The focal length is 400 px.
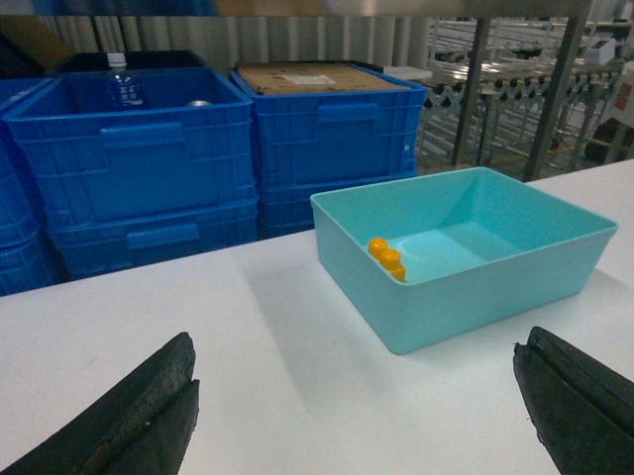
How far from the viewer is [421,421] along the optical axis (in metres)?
0.356

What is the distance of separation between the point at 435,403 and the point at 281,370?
0.152 metres

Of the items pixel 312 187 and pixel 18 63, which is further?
pixel 18 63

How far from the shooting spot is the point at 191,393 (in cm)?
10.0

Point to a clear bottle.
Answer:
(122, 80)

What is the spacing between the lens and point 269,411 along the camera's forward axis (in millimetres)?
367

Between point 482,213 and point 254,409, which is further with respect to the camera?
point 482,213

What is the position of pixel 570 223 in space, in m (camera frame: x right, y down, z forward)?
(0.325, -0.033, 0.530)

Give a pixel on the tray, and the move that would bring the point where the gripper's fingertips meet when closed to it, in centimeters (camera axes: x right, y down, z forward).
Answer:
[475, 287], offset (14.4, 1.8, 30.7)

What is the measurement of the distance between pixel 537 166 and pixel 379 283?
118.7cm

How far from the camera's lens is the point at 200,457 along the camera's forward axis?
330 mm

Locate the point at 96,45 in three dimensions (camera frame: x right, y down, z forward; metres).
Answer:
(-0.968, -0.865, 1.699)

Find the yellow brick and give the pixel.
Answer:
[386, 259]

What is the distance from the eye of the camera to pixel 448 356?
421mm

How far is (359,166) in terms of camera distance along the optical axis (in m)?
0.742

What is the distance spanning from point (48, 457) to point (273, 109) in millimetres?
626

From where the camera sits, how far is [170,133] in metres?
0.548

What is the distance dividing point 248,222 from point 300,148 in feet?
0.504

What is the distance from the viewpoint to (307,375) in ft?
1.320

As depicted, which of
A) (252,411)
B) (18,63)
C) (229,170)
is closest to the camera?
(252,411)
